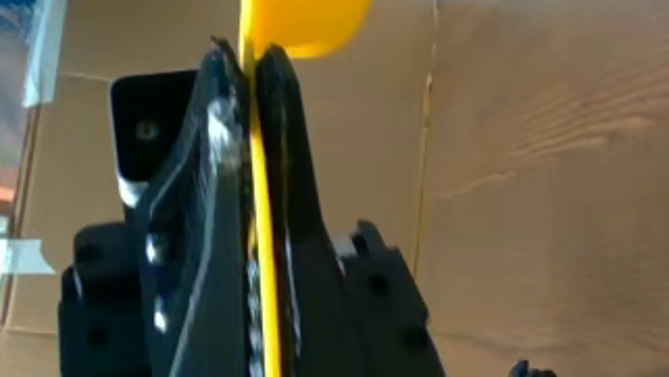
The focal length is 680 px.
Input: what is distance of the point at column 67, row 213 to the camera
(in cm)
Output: Maybe 93.7 cm.
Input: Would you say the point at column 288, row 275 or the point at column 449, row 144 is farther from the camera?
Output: The point at column 449, row 144, by depth.
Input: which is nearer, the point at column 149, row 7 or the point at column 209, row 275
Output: The point at column 209, row 275.
